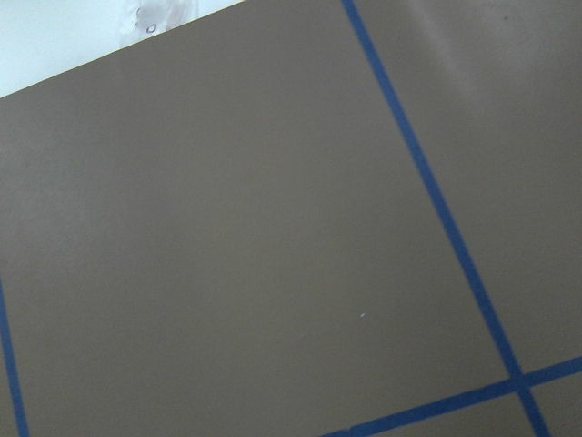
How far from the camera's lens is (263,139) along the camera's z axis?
38.2 cm

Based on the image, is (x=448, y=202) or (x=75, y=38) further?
(x=75, y=38)

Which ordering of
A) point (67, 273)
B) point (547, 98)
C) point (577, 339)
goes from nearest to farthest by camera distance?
point (577, 339) → point (547, 98) → point (67, 273)

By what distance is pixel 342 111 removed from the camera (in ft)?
1.23

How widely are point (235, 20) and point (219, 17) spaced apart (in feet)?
0.05

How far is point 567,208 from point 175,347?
0.34m

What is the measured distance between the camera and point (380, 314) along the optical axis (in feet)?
1.11

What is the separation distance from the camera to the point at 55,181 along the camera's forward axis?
1.333 feet

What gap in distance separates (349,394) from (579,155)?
0.872 feet

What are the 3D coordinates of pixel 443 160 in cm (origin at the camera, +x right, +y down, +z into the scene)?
(12.8, -5.0, 35.4)

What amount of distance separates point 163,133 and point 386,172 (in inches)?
8.24

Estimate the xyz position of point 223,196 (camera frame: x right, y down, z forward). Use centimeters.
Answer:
(-6.1, -2.2, 37.8)

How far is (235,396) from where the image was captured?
34.5 centimetres

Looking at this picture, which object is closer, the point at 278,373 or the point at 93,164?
the point at 278,373

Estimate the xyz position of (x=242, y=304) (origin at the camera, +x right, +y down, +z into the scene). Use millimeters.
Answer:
(-41, 71, 357)

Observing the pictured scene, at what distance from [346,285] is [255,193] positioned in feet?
0.37

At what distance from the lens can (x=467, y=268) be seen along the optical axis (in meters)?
0.34

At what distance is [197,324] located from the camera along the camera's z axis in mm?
360

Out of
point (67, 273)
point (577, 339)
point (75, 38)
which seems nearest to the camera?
point (577, 339)

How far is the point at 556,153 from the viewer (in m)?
0.34

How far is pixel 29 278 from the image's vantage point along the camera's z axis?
15.43 inches

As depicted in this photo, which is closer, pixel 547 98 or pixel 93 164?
pixel 547 98

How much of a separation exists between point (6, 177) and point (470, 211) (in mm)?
434
